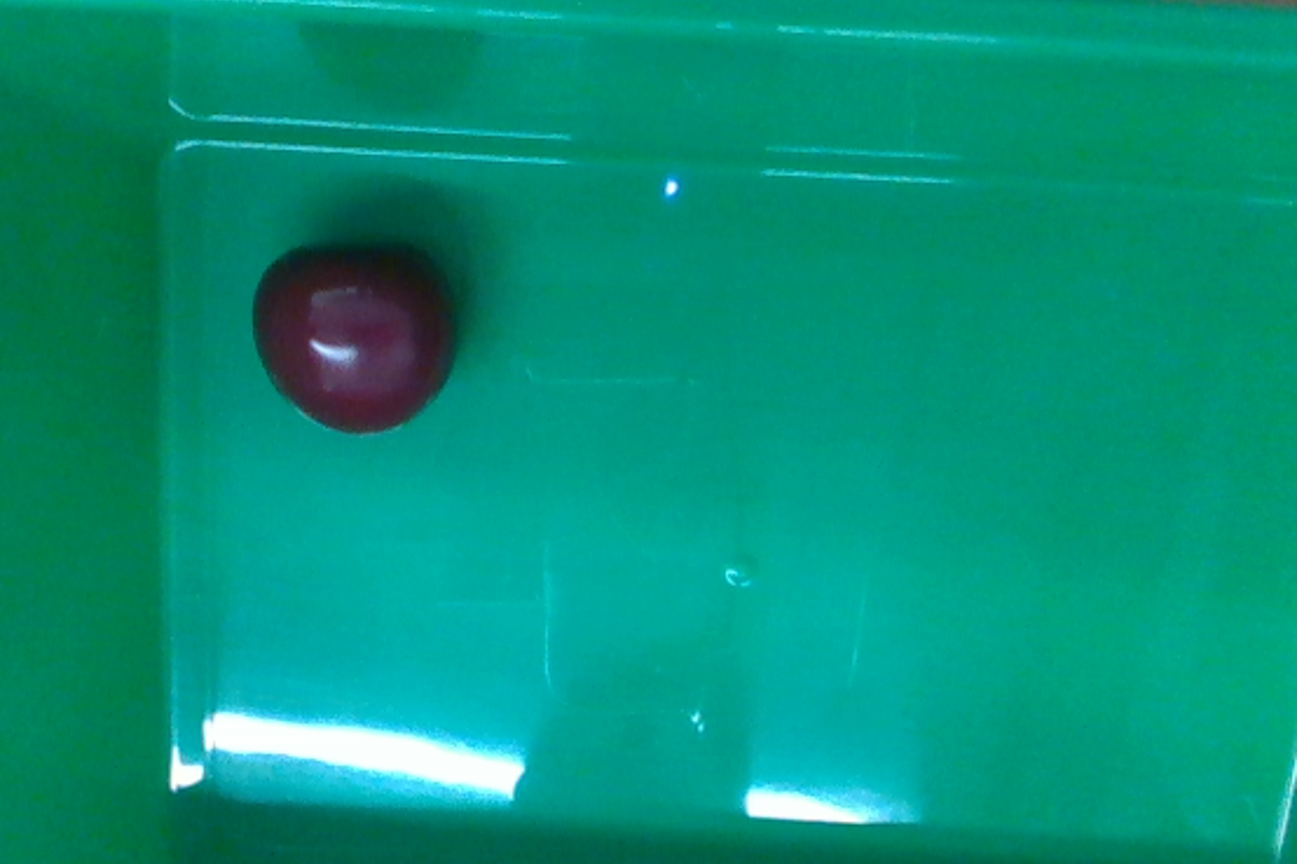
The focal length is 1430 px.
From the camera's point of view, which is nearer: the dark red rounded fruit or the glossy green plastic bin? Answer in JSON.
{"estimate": "dark red rounded fruit"}

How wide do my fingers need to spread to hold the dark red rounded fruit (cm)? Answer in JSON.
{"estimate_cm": 5.2}

